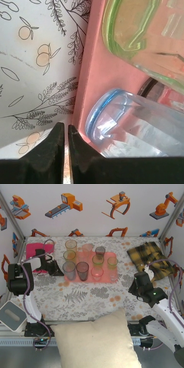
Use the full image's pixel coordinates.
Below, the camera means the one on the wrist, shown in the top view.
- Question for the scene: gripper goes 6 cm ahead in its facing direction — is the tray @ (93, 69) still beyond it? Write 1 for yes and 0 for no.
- 0
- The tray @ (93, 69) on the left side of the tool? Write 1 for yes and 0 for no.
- 0
